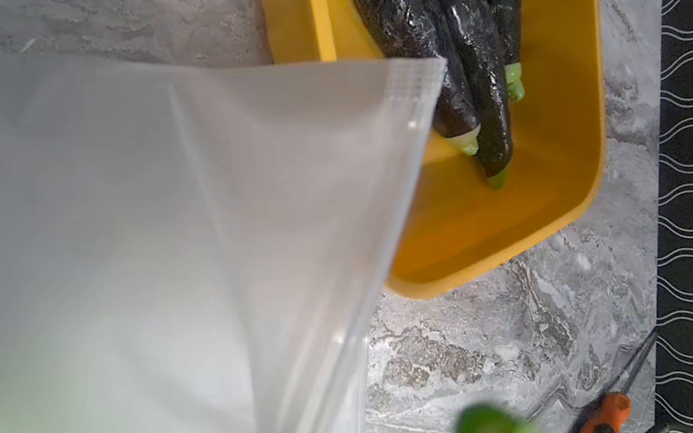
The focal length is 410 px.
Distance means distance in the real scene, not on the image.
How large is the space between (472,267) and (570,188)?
0.137 meters

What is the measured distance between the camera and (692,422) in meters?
0.638

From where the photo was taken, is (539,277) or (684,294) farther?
(684,294)

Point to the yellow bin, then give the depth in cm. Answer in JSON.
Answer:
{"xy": [527, 205], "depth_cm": 32.2}

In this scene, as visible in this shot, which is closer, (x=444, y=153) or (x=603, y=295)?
(x=444, y=153)

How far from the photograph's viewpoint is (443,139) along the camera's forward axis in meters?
0.325

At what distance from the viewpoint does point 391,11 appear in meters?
0.254

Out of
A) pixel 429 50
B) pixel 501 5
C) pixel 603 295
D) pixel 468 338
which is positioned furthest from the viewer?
pixel 603 295

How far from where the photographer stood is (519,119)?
36.4cm

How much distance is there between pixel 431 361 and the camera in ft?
1.083

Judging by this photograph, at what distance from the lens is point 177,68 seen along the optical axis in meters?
0.198

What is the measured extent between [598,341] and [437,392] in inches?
10.96

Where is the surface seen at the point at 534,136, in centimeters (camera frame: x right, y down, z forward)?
(14.7, -6.0, 36.1)

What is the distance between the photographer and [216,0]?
0.691 ft

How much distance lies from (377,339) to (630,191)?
0.430 meters

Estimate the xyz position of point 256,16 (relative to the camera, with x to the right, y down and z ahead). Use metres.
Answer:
(-0.052, -0.105, 0.227)

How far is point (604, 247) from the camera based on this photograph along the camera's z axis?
0.517 m

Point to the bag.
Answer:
(85, 267)

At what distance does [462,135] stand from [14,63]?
275 millimetres
